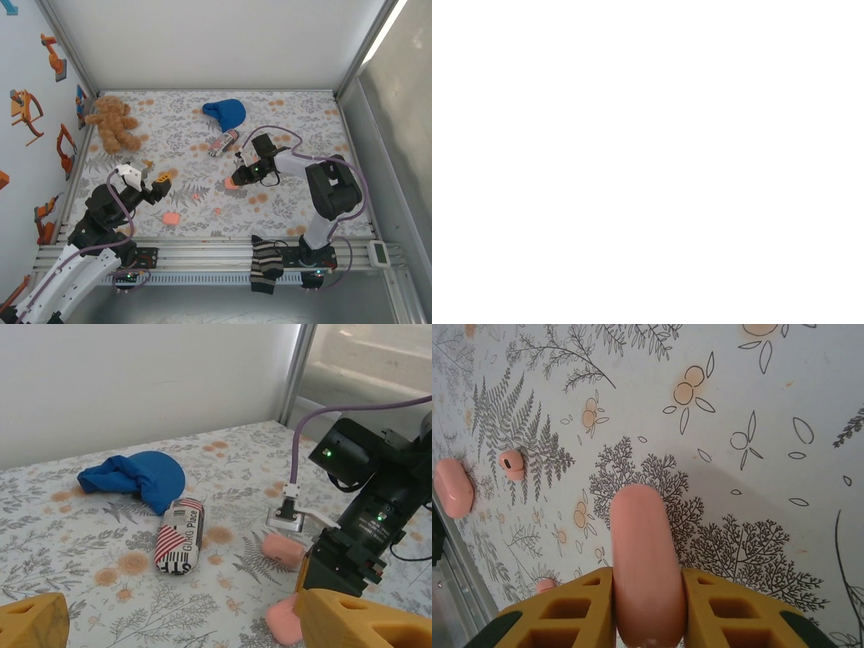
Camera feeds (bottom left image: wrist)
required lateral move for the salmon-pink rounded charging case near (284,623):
Right
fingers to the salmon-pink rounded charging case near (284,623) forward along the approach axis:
19.9 centimeters
